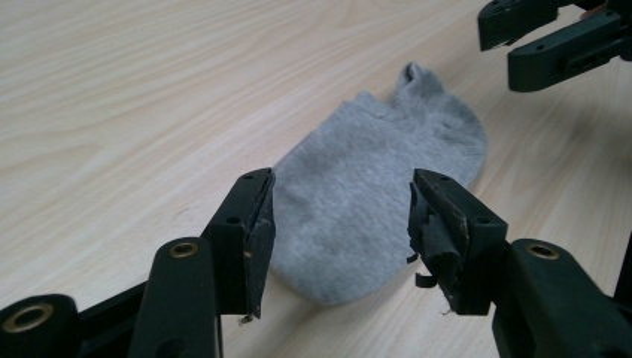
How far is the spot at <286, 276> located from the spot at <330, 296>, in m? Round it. ~0.02 m
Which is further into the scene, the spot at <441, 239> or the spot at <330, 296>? the spot at <330, 296>
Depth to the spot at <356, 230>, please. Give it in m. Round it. ~0.16 m
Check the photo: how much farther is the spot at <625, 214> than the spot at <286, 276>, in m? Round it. ~0.06 m
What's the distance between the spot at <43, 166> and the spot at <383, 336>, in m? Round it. ~0.18 m
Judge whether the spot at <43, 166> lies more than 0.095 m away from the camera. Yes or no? yes
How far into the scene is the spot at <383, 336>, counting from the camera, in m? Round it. ~0.14 m
